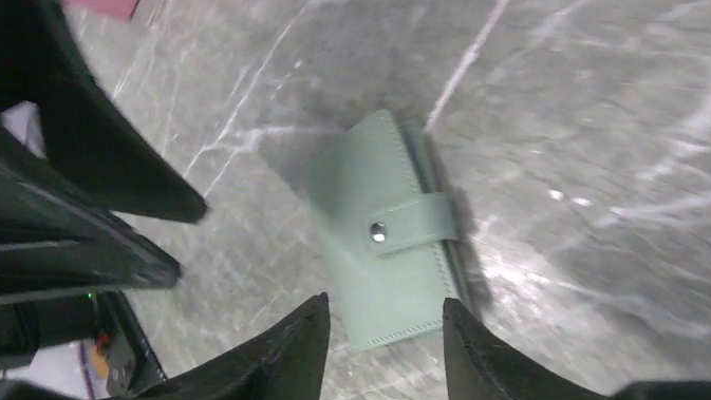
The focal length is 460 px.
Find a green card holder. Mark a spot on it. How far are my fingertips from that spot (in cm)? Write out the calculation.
Where the fingertips would meet: pixel (383, 307), depth ≈ 14.9 cm
Green card holder: pixel (378, 204), depth ≈ 21.9 cm
Ahead = object depth − fingertip depth = 21.9 − 14.9 = 7.0 cm
Right of the fingertips ≈ -0.5 cm
Down from the fingertips ≈ -4.1 cm
Straight-line distance = √(ahead² + right² + down²) = √(7.0² + (-0.5)² + (-4.1)²) = 8.1 cm
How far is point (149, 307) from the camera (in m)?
0.44
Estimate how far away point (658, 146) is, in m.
0.16
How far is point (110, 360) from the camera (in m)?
0.49
